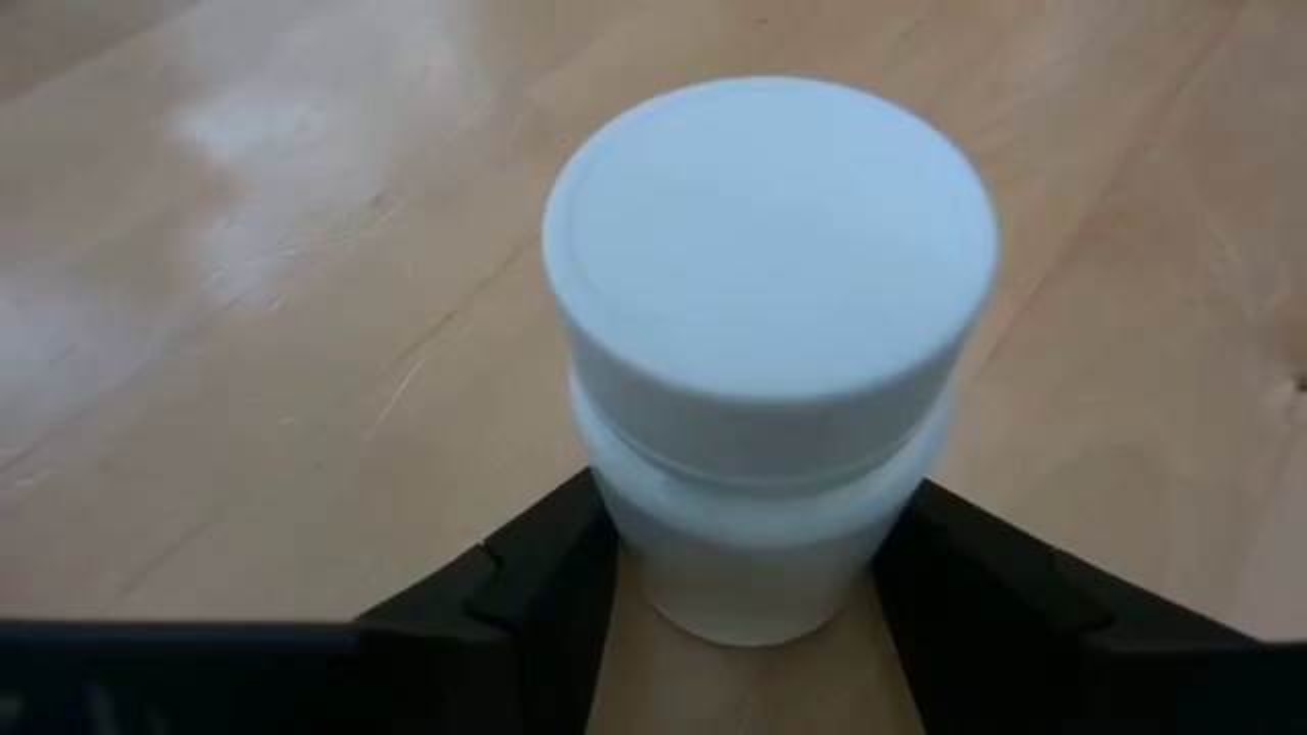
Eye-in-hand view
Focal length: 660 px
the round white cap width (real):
4 cm
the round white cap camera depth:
6 cm
